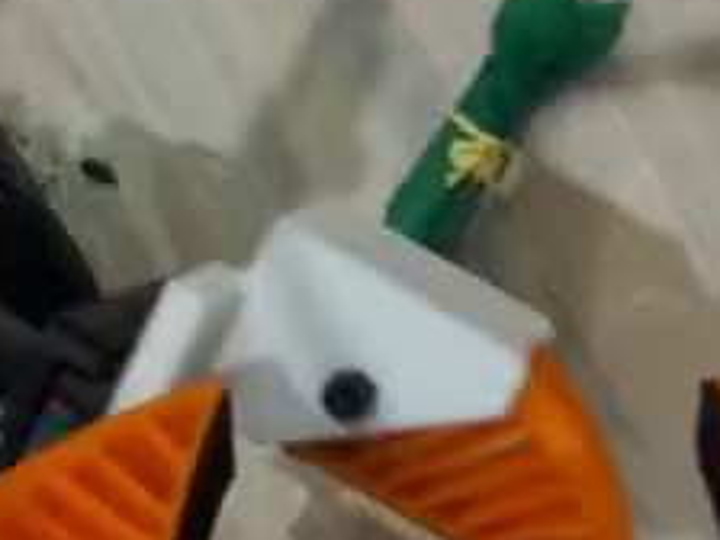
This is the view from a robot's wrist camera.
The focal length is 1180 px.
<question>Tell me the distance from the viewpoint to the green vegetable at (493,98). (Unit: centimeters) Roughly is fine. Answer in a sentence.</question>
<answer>The camera is separated from the green vegetable at (493,98) by 35 centimetres.</answer>
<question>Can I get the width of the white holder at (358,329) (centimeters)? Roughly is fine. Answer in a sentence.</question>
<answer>The white holder at (358,329) is approximately 4 centimetres in width.</answer>
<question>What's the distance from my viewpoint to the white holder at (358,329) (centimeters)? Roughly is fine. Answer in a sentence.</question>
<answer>The image puts the white holder at (358,329) at a depth of 20 centimetres.</answer>
